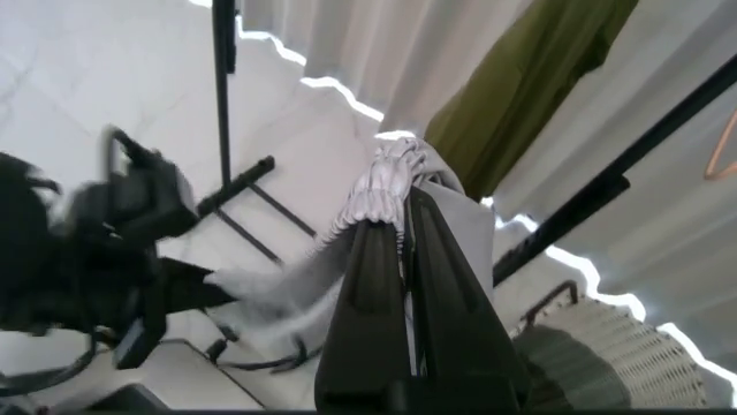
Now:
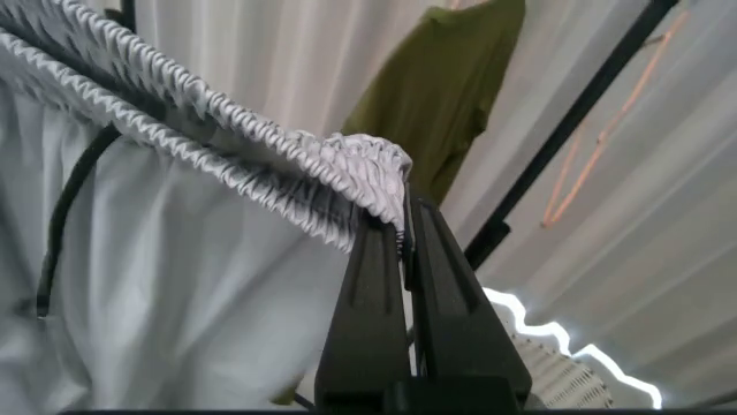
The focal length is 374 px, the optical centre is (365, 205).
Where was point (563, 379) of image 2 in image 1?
[644, 352]
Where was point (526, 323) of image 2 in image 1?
[599, 290]
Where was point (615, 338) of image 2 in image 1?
[702, 320]
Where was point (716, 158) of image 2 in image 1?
out of view
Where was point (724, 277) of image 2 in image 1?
out of view
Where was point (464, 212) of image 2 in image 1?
[550, 166]
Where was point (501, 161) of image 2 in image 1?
[605, 113]
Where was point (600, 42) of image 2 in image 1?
out of view
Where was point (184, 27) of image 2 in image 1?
out of view
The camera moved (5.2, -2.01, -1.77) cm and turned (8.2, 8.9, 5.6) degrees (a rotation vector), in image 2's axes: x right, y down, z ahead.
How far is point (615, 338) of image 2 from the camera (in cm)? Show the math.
Same point in image 1: (702, 320)
Lens distortion: too large to triangulate
Depth ≈ 130.4 cm
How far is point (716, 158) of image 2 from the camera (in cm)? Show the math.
Same point in image 1: out of view, so can't triangulate
Depth ≈ 89.1 cm
